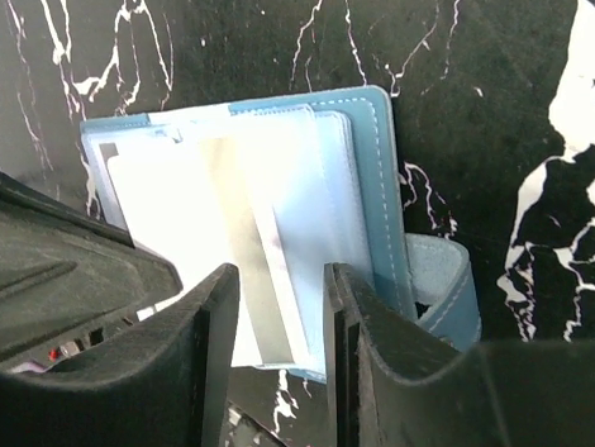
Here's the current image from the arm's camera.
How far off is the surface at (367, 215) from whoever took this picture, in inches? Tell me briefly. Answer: It's roughly 5.4in from the lens.
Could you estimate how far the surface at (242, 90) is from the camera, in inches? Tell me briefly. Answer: 6.2in or so.
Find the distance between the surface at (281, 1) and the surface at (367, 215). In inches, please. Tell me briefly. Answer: That's roughly 2.5in.
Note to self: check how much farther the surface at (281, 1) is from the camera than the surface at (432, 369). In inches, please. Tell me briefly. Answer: by 2.6in
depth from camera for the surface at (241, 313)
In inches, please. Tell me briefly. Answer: The camera is 7.2in from the surface at (241, 313).
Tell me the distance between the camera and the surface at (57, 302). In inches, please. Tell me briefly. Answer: 6.7in, roughly.
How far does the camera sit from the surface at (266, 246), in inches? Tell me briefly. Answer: Approximately 6.4in.
